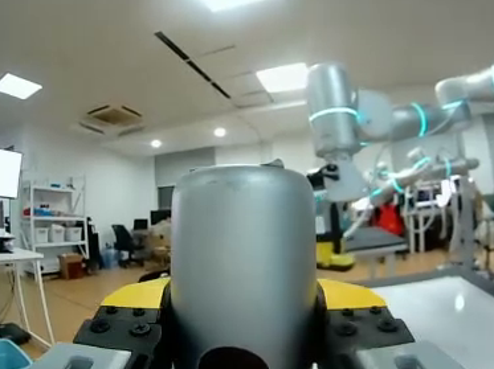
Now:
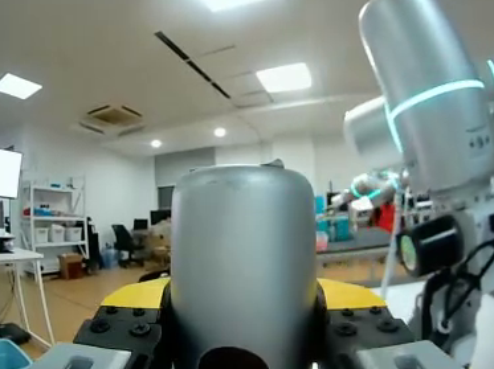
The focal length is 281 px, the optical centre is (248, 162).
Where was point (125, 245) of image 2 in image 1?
[125, 245]
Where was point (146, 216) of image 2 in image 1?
[146, 216]
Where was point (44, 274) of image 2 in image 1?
[44, 274]
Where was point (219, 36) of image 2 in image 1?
[219, 36]
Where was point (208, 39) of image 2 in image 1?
[208, 39]
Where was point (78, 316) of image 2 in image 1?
[78, 316]
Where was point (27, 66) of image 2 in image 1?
[26, 67]
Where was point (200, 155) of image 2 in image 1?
[200, 155]
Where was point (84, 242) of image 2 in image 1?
[84, 242]
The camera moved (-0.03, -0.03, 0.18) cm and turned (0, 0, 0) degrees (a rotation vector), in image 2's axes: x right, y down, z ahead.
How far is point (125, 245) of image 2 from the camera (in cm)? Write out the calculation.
Match in image 1: (125, 245)
Lens distortion: too large to triangulate
Depth by eye ≈ 493.6 cm
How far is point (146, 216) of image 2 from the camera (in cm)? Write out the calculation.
Match in image 1: (146, 216)
Lens distortion: too large to triangulate
Depth by eye ≈ 584.9 cm
